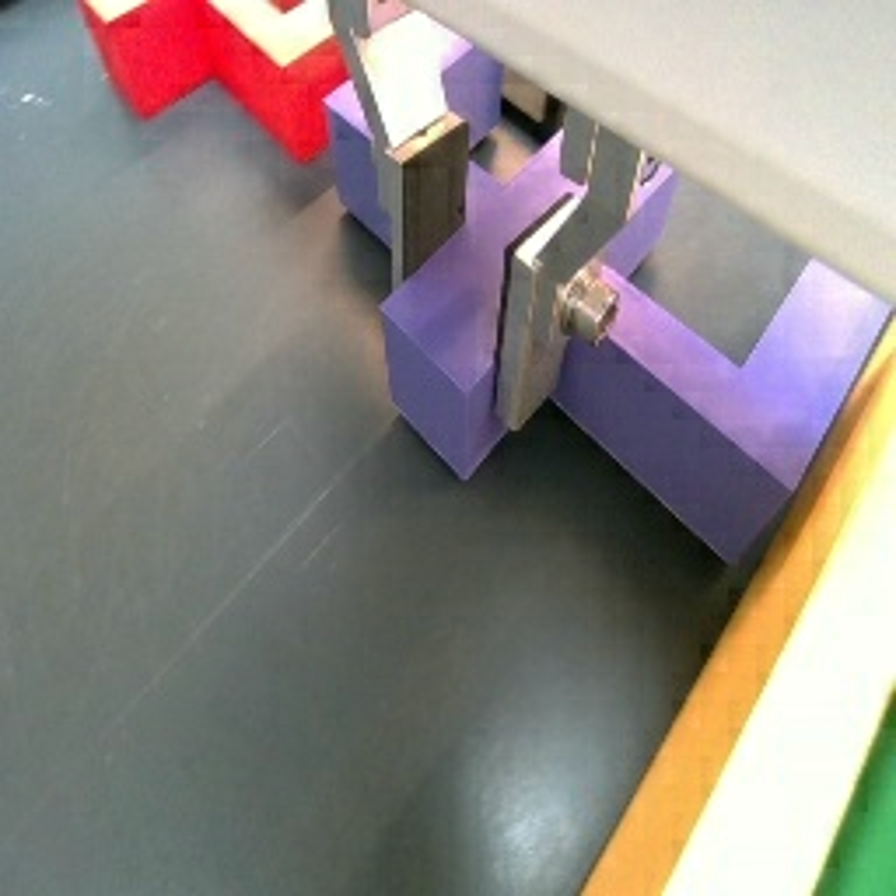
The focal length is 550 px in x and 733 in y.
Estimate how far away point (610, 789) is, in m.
0.126
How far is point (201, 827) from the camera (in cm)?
12.2
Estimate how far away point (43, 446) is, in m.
0.161
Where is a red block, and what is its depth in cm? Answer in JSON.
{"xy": [155, 50], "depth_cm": 21.4}
